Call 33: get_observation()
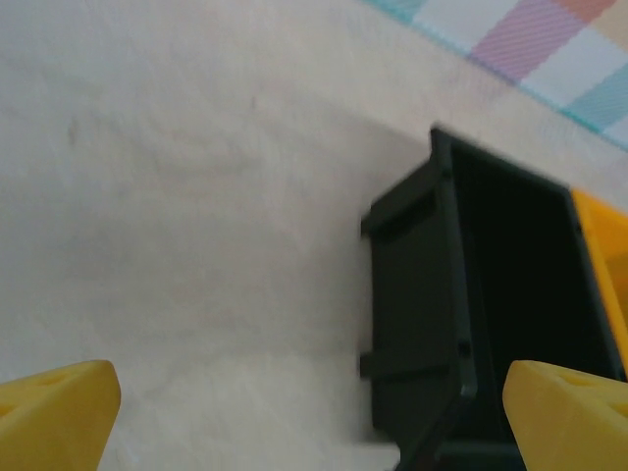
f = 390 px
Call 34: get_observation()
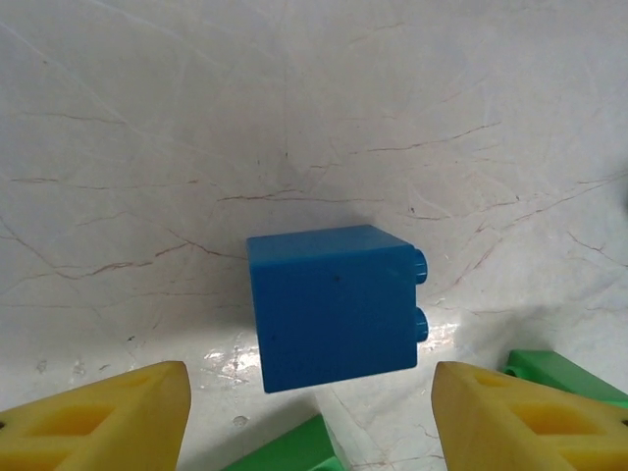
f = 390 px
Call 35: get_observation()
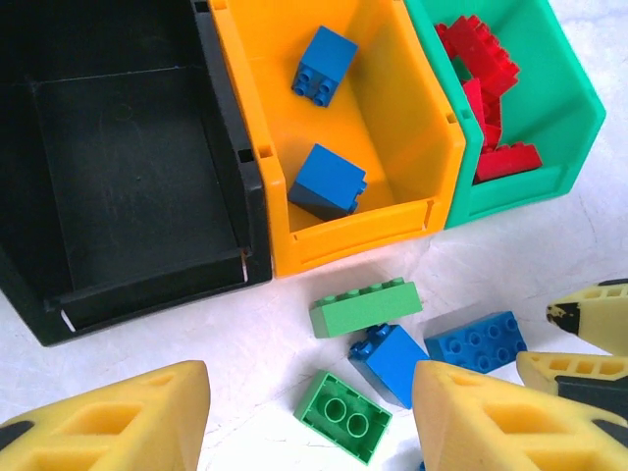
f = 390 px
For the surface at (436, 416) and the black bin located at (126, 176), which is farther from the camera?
black bin located at (126, 176)
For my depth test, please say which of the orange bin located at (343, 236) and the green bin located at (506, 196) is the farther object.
green bin
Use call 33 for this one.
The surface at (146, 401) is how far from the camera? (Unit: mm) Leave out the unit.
171
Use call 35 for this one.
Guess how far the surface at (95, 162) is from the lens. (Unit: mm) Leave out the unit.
244
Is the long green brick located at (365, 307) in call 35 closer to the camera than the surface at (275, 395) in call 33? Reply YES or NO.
NO.
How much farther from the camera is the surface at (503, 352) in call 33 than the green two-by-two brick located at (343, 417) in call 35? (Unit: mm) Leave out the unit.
36
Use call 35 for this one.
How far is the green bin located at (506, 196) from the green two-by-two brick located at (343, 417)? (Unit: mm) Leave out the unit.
185
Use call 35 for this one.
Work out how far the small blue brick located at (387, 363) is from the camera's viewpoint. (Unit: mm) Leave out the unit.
227
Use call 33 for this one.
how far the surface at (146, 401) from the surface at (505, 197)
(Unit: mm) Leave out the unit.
246
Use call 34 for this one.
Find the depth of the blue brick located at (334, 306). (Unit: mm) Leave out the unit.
89
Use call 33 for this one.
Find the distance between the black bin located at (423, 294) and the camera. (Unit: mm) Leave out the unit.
197
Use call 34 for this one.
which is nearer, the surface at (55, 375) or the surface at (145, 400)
surface at (145, 400)
